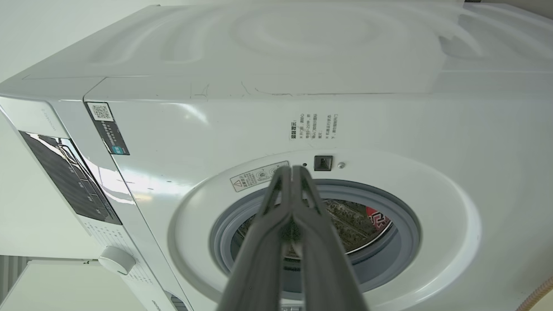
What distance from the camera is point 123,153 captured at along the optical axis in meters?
0.32

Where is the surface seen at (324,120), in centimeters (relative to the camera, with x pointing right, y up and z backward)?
(4.9, 3.6, -28.0)

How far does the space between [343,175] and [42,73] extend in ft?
1.27

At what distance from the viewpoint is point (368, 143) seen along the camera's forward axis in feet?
0.96

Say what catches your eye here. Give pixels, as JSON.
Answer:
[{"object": "red scrap", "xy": [378, 219]}]

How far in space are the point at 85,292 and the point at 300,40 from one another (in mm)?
1746

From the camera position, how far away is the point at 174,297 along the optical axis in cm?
55.1

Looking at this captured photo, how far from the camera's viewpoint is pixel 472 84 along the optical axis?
272mm

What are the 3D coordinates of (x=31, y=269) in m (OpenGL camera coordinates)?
(-1.425, -0.663, -1.595)

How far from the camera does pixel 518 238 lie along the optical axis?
0.39 m

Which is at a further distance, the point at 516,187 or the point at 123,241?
the point at 123,241

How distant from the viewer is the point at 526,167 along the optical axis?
1.010 feet

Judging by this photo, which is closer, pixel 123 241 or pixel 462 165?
pixel 462 165

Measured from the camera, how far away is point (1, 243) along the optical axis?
150.9 cm

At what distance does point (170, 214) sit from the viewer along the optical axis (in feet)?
1.25

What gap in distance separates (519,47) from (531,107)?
0.581 ft

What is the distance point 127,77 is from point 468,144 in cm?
38.5

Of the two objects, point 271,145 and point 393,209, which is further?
point 393,209
